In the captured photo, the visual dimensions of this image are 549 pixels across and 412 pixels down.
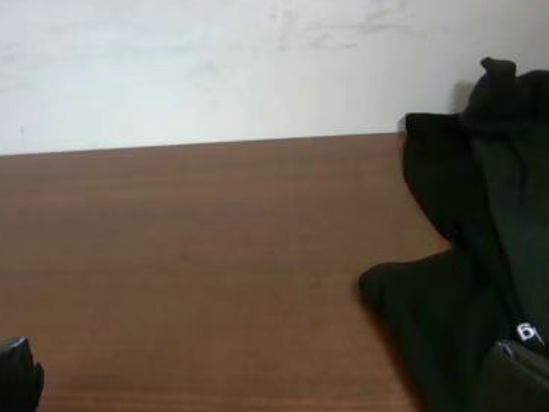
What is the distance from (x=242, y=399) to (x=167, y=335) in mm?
78

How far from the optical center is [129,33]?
55.8cm

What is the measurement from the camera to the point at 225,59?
22.62 inches

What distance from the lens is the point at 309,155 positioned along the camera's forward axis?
570 millimetres

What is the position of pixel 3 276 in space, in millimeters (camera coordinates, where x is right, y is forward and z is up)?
(-234, 407, -61)

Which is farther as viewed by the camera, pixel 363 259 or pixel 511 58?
pixel 511 58

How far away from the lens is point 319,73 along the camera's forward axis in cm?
58.3

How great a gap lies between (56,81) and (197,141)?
191 mm

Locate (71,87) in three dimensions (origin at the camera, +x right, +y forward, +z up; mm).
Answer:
(-257, 592, 150)

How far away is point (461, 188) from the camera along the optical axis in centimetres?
45.7

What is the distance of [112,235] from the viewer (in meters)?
0.453

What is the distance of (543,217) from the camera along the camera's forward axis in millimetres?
395

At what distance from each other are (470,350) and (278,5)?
16.48 inches

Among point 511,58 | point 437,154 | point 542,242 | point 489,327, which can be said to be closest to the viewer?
point 489,327

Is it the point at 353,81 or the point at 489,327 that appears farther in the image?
the point at 353,81

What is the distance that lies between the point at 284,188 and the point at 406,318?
222 mm

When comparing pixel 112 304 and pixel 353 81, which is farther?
pixel 353 81

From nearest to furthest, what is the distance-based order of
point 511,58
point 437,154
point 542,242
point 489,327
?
point 489,327
point 542,242
point 437,154
point 511,58

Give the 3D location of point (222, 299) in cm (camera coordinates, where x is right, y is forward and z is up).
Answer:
(-4.0, 36.7, -7.1)

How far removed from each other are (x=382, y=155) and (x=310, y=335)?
288mm

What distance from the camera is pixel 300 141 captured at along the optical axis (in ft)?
2.003

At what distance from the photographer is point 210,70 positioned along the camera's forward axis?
581 millimetres

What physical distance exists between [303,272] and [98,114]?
1.241 ft
